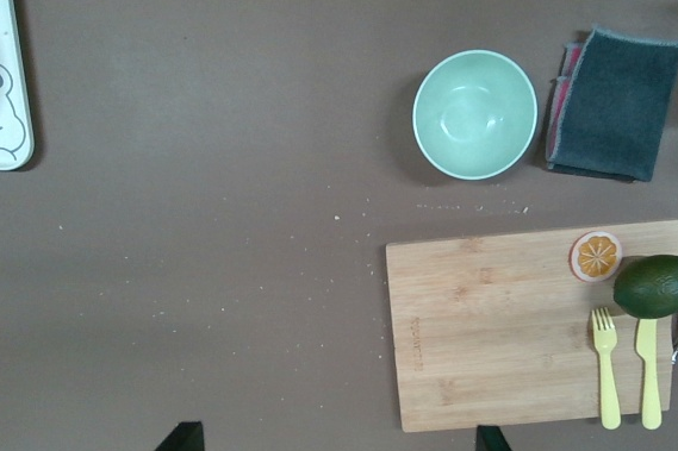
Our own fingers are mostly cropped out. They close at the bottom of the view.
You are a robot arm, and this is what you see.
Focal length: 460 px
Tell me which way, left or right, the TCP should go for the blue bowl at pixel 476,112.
right
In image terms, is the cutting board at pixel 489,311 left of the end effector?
nope
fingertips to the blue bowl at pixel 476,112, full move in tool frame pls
right by 12 centimeters / up by 18 centimeters / forward by 34 centimeters
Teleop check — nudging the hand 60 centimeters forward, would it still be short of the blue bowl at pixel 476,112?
nope
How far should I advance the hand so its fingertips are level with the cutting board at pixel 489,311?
36 centimeters
